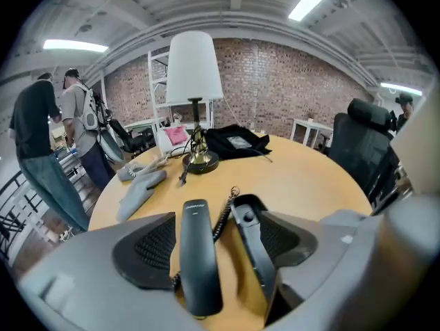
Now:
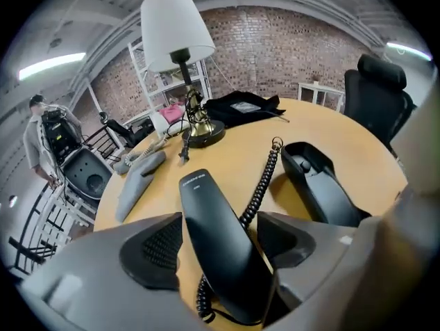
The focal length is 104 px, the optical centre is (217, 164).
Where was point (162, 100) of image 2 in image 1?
[166, 113]
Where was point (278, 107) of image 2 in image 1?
[267, 146]
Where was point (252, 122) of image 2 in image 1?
[242, 157]
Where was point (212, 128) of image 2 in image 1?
[208, 159]
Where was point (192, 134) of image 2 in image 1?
[192, 161]
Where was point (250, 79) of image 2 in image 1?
[251, 110]
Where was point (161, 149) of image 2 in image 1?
[163, 167]
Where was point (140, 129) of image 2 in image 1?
[139, 136]
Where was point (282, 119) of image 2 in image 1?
[267, 158]
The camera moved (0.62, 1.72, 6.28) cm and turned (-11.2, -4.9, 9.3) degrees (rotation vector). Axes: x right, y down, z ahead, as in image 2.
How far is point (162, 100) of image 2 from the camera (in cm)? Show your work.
Same point in image 1: (166, 113)
Lens distortion: too large to triangulate
Depth: about 190.4 cm
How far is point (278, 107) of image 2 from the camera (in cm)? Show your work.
Same point in image 1: (267, 146)
Lens distortion: too large to triangulate
Depth: about 40.3 cm
